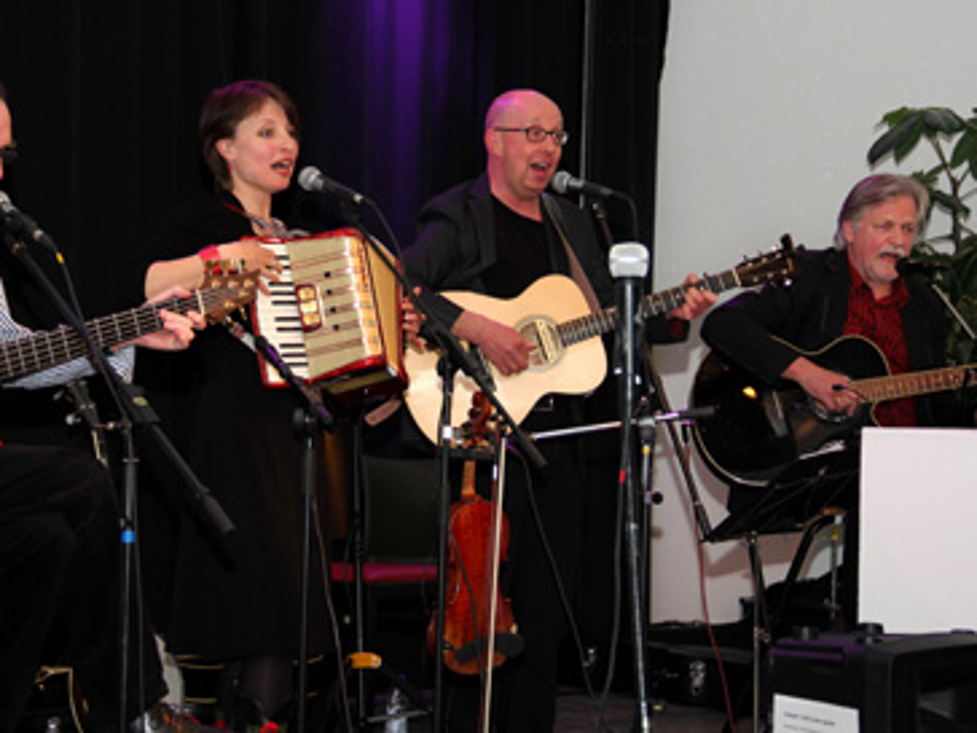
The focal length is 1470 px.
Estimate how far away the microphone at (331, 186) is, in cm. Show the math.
Opposite edges: (300, 170), (360, 205)
True size across the view: about 16.0 cm
Size in pixels = sqrt((360 - 300)^2 + (205 - 170)^2) = 69 px
Depth = focal length * true size / size in pixels = 1470 * 16.0 / 69 = 340.9 cm
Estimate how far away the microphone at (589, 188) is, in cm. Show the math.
Opposite edges: (554, 173), (622, 198)
True size across the view: about 20.0 cm
Size in pixels = sqrt((622 - 554)^2 + (198 - 173)^2) = 72 px
Depth = focal length * true size / size in pixels = 1470 * 20.0 / 72 = 408.3 cm
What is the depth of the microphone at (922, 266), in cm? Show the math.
Opposite edges: (897, 265), (948, 269)
True size across the view: about 16.5 cm
Size in pixels = sqrt((948 - 897)^2 + (269 - 265)^2) = 51 px
Depth = focal length * true size / size in pixels = 1470 * 16.5 / 51 = 475.6 cm
